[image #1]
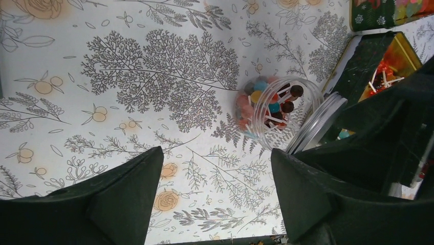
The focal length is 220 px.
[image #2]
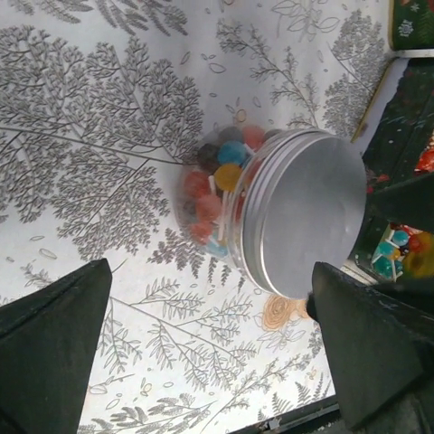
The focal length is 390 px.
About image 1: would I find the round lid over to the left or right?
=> right
